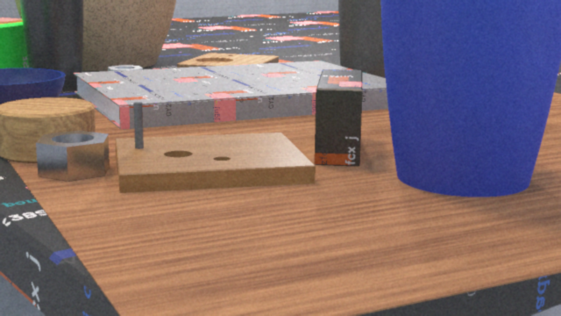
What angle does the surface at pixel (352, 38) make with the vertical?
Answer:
3 deg
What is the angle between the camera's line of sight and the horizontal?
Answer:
14 deg
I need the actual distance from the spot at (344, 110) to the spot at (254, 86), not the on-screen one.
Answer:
169mm
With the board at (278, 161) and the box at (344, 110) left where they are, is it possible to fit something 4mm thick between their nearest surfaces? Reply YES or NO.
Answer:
YES
